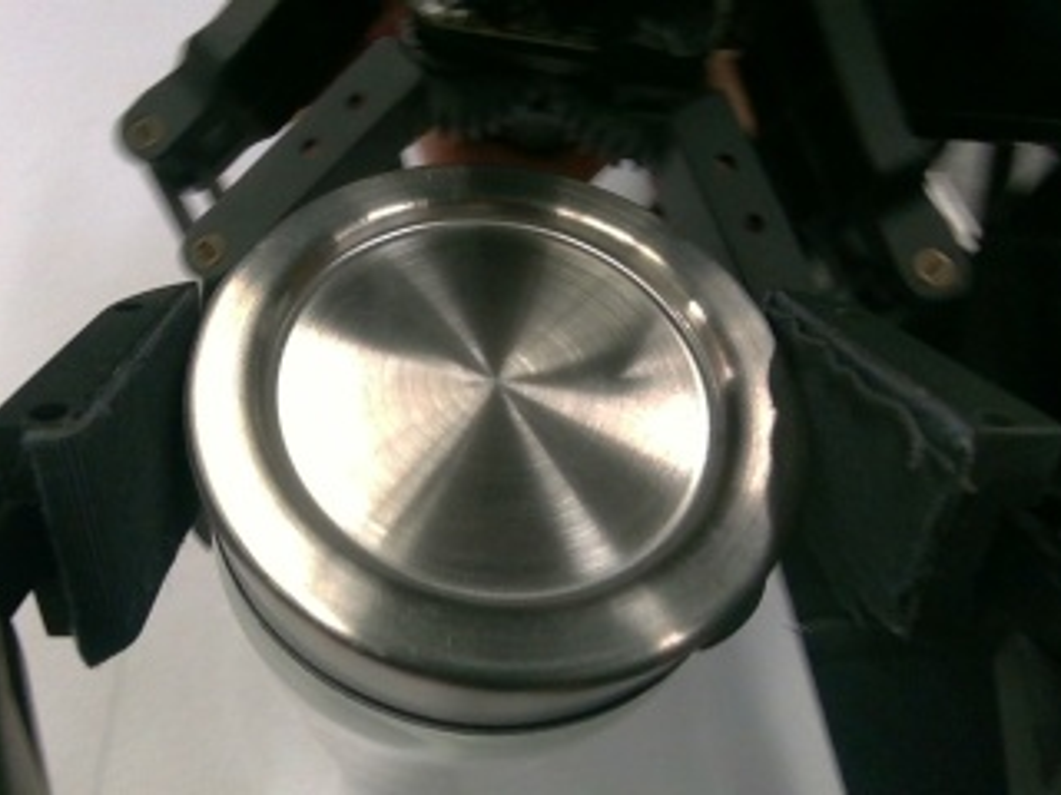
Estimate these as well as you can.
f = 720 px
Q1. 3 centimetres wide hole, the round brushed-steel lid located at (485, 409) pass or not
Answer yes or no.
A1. no

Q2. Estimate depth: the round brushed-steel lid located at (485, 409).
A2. 8.3 centimetres

